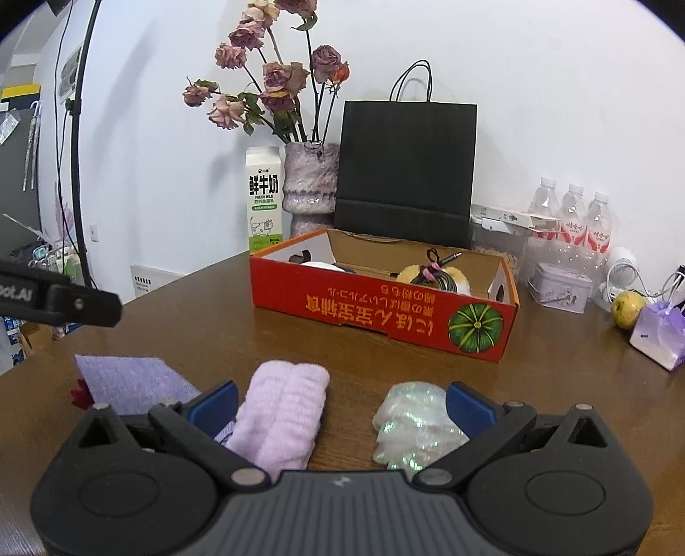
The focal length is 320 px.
Which is closer: the spot at pixel (366, 420), the spot at pixel (540, 267)?
The spot at pixel (366, 420) is closer to the camera.

i need the depth for the spot at pixel (290, 308)
No need to be exact.
The camera is 397 millimeters from the spot at pixel (290, 308).

how far away is the spot at pixel (366, 420) from the spot at pixel (150, 139)
No need to be exact.
My estimate is 1146 millimeters.

